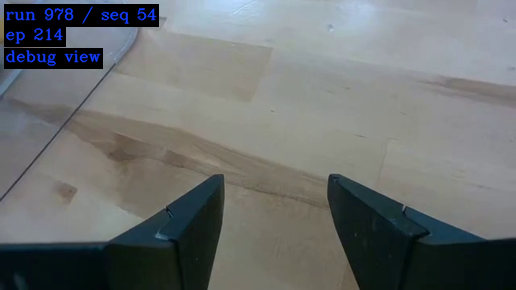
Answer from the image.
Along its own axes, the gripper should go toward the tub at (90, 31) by 6.1 inches left and 2.7 inches up.
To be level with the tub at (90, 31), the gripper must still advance 5.9 inches.
